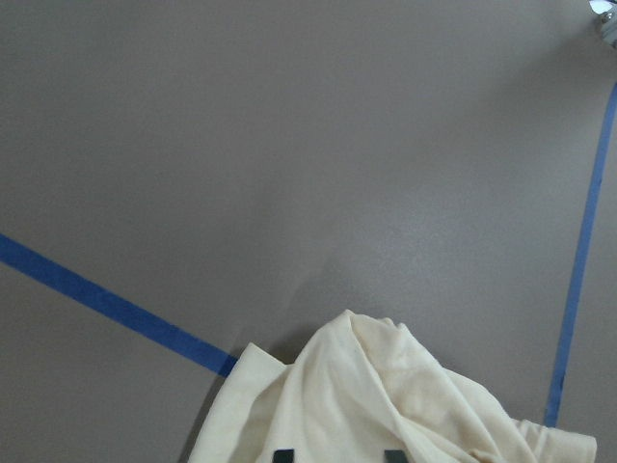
* **the surface at (67, 27) depth from viewpoint:** 222 millimetres.
* **measured depth of the surface at (560, 438):** 256 millimetres.
* **depth of the surface at (359, 97):** 274 millimetres.
* **the surface at (182, 158) camera distance:** 226 millimetres.
* **depth reading for the surface at (143, 367):** 196 millimetres.
* **camera range to the surface at (602, 318):** 300 millimetres.
* **estimated 3D distance, the surface at (602, 318) to the surface at (67, 27):** 364 millimetres.
* **distance camera to the surface at (241, 255):** 224 millimetres.
